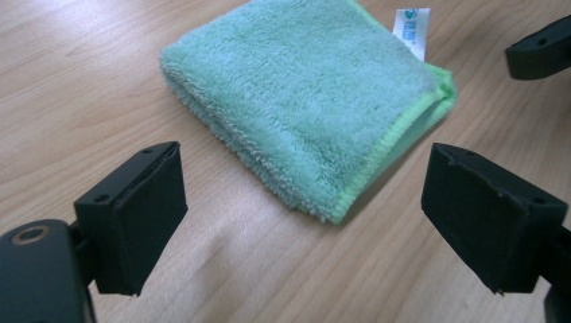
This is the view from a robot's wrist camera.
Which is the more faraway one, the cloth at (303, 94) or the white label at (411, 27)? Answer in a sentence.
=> Checking the cloth at (303, 94) against the white label at (411, 27), the farther from the camera turns out to be the white label.
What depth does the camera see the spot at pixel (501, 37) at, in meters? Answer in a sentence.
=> From the lens, the spot at pixel (501, 37) is about 0.216 m away.
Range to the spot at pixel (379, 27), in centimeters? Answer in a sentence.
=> The distance from the camera to the spot at pixel (379, 27) is 17.1 cm.
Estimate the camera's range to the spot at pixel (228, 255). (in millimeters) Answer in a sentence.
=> The spot at pixel (228, 255) lies at roughly 130 mm from the camera.
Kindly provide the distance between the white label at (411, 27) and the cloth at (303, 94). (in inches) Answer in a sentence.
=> Going straight from the white label at (411, 27) to the cloth at (303, 94) covers 4.5 in.
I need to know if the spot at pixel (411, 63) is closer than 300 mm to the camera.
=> yes
